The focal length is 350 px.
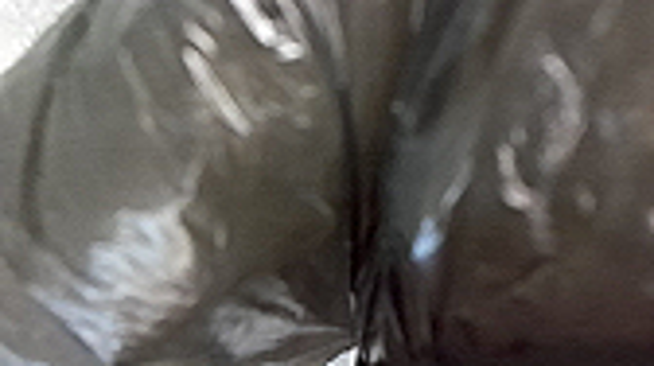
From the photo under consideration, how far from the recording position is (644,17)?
0.07m

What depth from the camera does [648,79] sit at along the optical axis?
0.07 m

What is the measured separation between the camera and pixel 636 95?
0.07 m

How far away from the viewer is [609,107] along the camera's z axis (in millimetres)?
72

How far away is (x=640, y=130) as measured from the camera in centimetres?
7.1

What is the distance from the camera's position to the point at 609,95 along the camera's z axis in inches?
2.84

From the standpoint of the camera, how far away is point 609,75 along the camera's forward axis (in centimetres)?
7.2
